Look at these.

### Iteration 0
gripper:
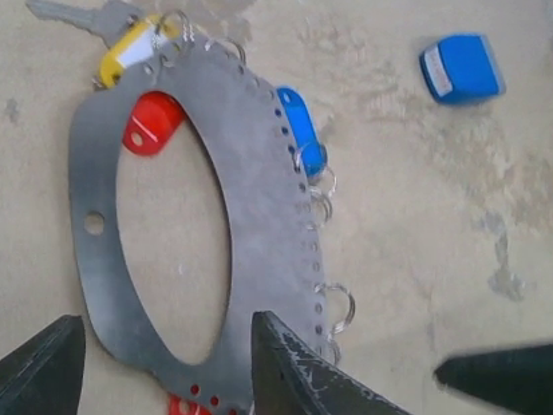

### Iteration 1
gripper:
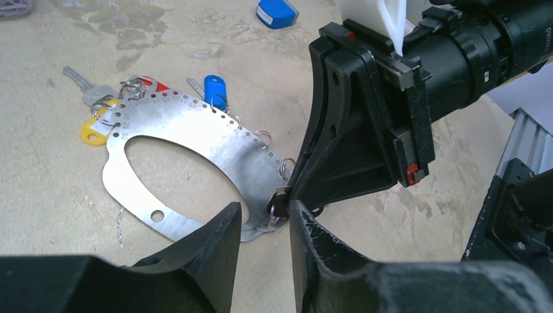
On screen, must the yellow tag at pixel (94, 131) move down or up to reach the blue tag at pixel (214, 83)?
up
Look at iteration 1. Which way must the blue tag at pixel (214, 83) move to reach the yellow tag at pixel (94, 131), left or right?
left
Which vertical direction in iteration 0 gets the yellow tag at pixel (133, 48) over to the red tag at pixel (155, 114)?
down
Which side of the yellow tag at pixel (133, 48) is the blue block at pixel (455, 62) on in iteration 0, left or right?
right
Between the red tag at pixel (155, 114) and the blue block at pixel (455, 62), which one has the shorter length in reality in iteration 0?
red tag
